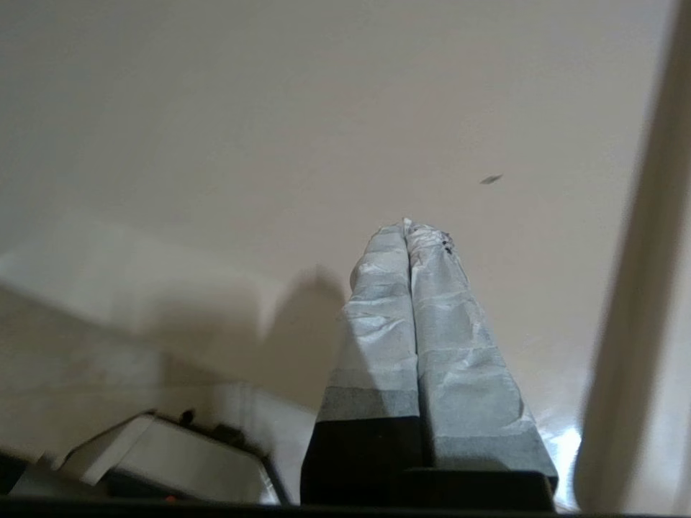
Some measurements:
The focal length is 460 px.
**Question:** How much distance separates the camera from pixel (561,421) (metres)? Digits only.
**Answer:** 0.178

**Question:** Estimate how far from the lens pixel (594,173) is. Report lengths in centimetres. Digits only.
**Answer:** 20.6

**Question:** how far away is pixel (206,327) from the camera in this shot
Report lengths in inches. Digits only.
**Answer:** 8.0

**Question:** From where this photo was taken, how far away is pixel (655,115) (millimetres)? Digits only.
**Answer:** 211

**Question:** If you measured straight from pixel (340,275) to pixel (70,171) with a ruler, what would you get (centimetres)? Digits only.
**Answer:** 14.3

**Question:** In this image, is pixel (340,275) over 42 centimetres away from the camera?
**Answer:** no

